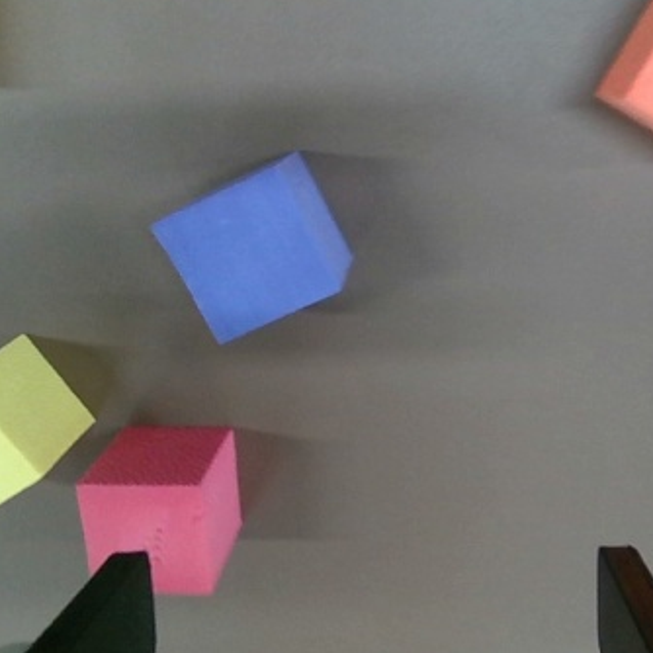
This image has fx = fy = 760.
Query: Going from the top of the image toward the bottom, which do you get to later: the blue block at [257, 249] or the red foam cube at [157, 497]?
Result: the red foam cube
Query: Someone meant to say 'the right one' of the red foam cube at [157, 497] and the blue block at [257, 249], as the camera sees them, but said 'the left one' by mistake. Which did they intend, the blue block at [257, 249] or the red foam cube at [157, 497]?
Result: the blue block
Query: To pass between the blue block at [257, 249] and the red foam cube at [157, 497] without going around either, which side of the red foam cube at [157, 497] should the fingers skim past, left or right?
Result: right
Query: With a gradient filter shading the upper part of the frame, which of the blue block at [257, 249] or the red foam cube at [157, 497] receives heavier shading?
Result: the blue block
